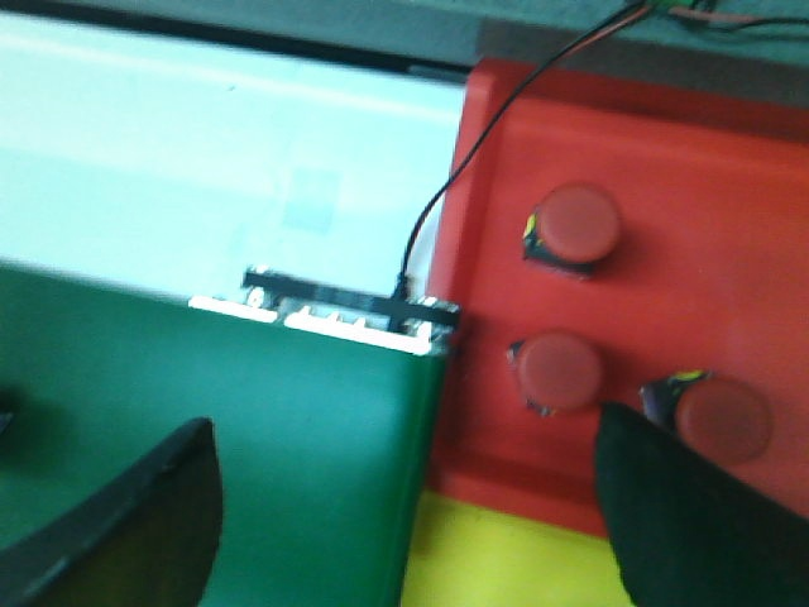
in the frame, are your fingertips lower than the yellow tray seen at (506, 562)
no
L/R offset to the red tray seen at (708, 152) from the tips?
right by 6.6 in
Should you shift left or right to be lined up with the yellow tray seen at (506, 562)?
right
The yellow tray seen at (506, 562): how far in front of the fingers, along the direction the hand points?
6.5 in
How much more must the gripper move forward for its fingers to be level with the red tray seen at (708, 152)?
10.2 in
